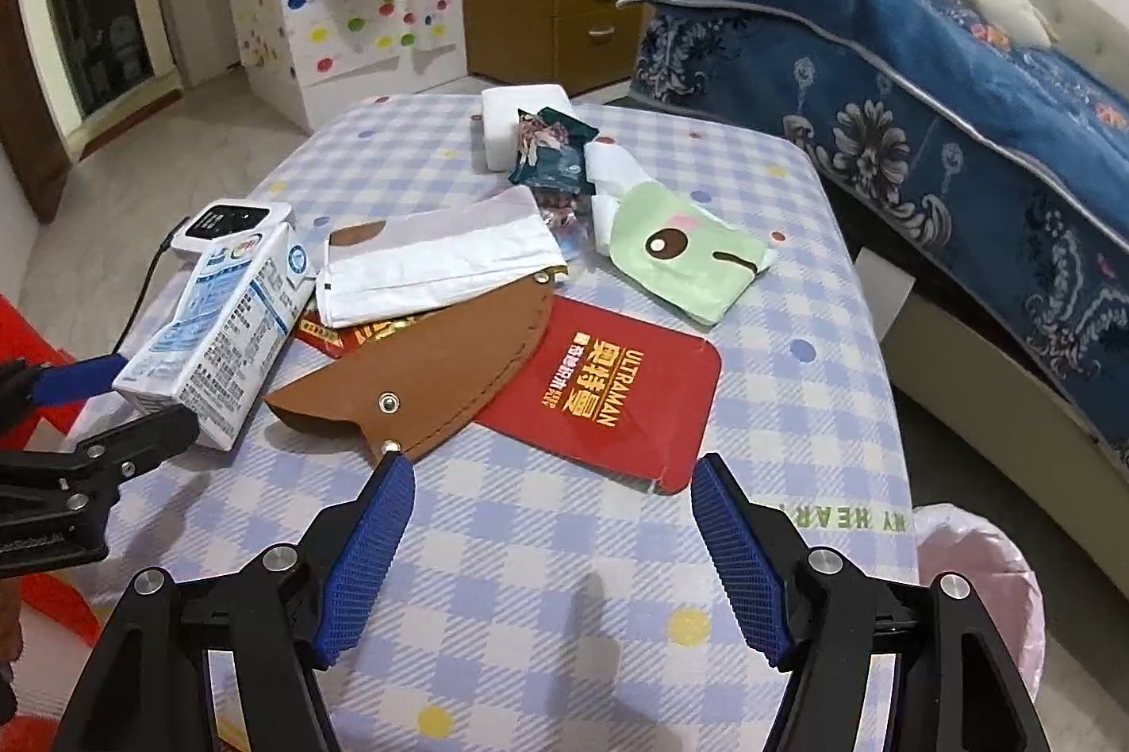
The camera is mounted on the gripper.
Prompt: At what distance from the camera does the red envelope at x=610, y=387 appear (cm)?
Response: 20.6cm

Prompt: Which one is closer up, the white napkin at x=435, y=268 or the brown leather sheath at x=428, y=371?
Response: The brown leather sheath

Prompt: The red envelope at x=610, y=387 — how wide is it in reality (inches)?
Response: 3.2in

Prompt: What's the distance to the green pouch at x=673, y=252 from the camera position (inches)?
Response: 10.0in

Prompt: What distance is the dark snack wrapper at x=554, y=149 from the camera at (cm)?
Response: 28.5cm

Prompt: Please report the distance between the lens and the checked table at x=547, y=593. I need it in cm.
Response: 15.4cm

